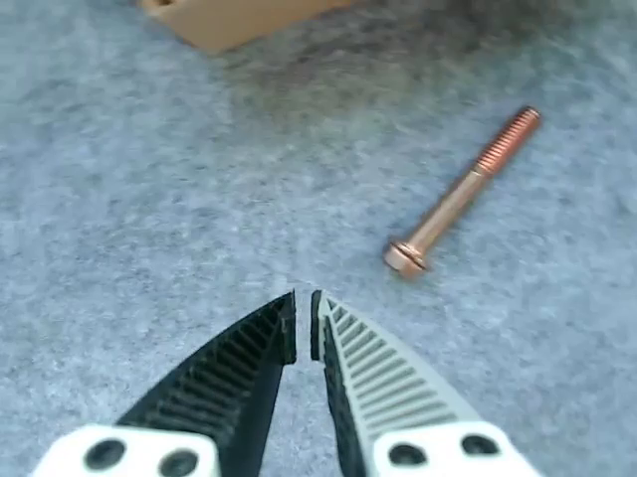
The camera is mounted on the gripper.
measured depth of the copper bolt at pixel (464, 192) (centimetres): 16
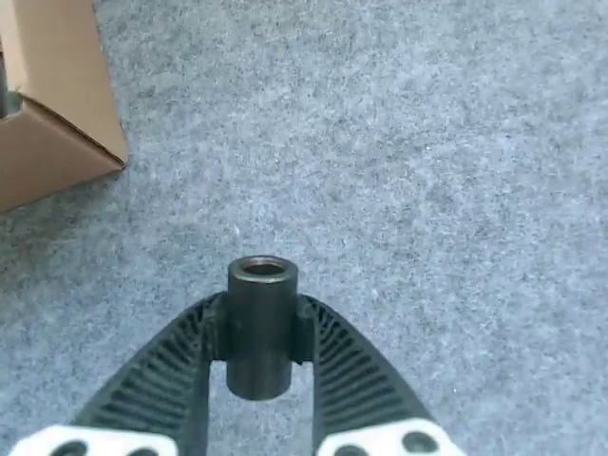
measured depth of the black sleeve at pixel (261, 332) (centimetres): 11
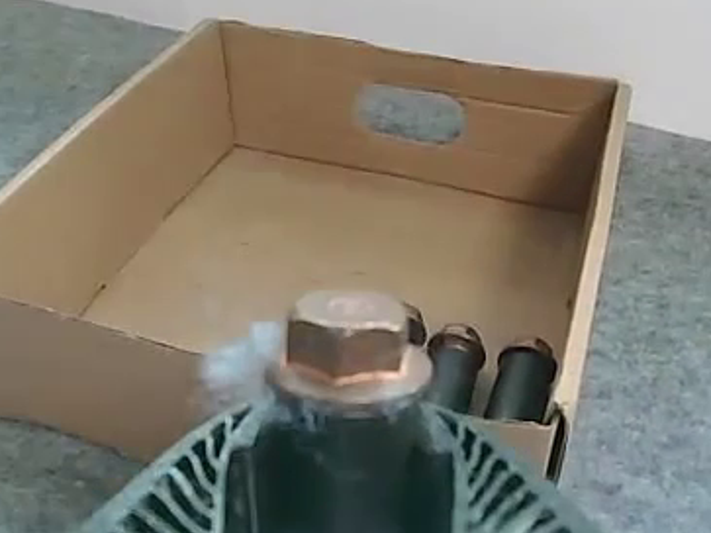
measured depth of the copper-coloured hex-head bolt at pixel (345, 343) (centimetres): 10
